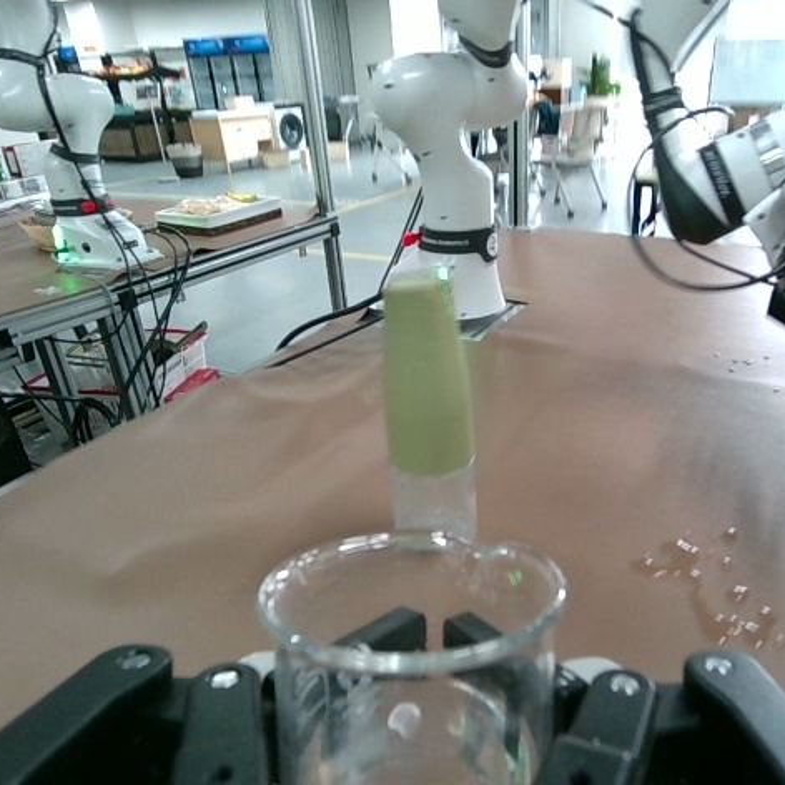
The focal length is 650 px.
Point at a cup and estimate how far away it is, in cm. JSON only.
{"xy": [416, 636], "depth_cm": 13.5}
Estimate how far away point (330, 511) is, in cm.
60.6
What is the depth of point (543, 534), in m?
0.572
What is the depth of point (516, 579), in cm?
14.0
